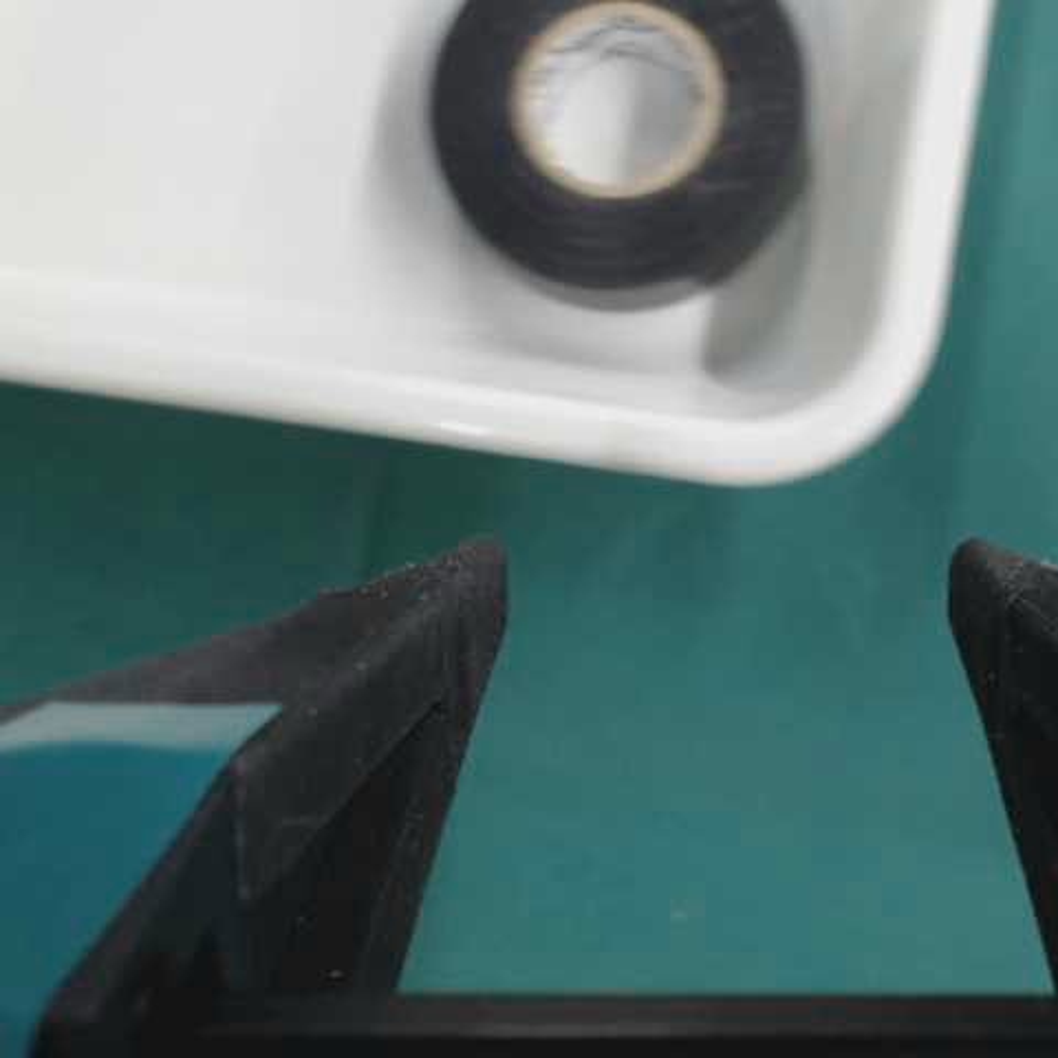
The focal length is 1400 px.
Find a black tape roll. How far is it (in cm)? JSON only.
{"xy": [697, 225], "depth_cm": 25.4}
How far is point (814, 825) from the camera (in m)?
0.26
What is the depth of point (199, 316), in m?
0.28
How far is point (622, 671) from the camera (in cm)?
26.6
